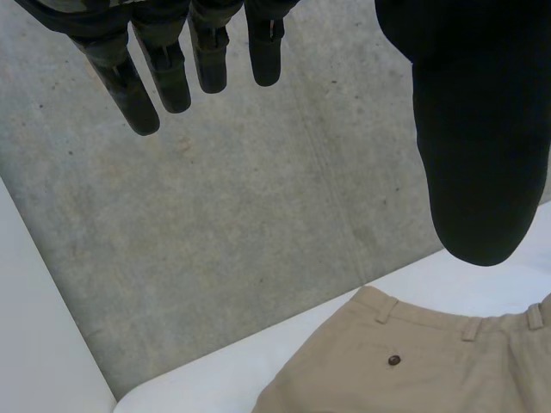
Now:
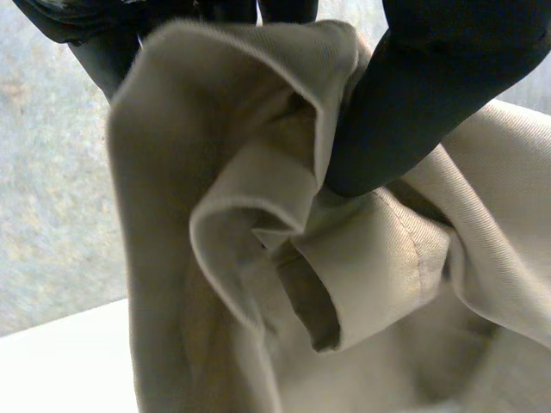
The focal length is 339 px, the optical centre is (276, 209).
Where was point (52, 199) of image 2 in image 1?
[225, 231]
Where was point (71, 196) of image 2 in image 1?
[238, 227]
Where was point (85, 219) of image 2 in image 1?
[253, 245]
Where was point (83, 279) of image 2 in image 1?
[259, 299]
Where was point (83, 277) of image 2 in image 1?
[259, 297]
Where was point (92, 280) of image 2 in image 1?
[267, 299]
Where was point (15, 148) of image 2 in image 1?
[192, 193]
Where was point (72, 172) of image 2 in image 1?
[236, 205]
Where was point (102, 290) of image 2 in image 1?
[276, 307]
